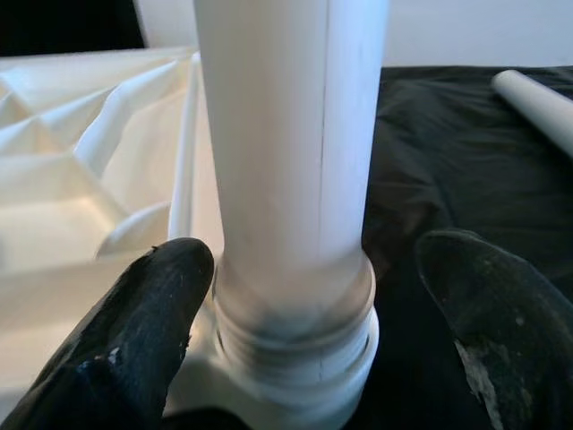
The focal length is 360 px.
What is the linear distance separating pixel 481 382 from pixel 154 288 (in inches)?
2.70

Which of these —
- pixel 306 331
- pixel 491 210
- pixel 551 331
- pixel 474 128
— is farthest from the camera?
pixel 474 128

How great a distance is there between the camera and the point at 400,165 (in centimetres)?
22.4

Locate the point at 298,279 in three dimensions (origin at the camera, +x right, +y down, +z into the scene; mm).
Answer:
(3, 16, 85)

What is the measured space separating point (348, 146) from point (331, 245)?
0.023m

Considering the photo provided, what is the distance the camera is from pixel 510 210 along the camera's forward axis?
0.189m

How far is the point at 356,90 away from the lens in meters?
0.064

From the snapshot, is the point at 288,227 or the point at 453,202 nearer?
the point at 288,227

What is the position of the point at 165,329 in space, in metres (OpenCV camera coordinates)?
(-0.024, 0.023, 0.071)

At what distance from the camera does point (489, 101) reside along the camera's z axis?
326mm

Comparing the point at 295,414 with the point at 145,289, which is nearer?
the point at 145,289

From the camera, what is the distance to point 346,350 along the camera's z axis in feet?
0.318

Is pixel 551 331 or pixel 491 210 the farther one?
pixel 491 210

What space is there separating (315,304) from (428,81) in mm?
350

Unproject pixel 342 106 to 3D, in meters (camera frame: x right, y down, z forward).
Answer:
(0.010, -0.019, 0.065)

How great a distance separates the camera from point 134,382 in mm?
62

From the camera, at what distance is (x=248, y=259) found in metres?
0.088

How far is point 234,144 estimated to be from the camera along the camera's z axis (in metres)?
0.072

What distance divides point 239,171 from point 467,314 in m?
0.056

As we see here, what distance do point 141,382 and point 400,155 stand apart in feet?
0.688

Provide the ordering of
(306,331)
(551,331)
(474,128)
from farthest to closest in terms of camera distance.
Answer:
(474,128), (306,331), (551,331)

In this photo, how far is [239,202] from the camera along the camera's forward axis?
7.9 cm

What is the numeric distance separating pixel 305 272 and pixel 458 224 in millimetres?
123
